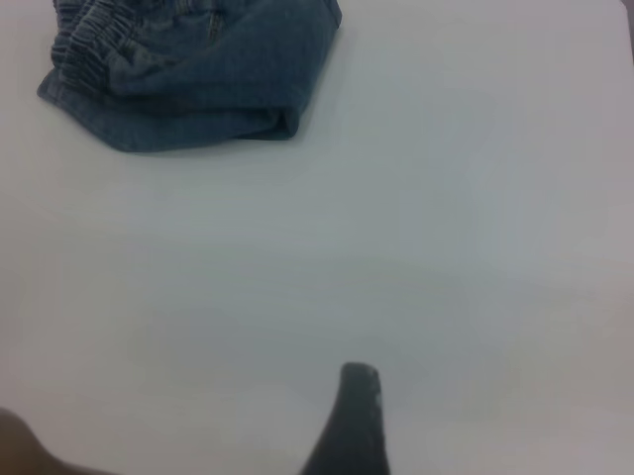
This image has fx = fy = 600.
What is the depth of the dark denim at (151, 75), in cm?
57.5
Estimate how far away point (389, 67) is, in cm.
58.6
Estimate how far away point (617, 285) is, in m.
0.45
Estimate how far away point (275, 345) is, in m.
0.43
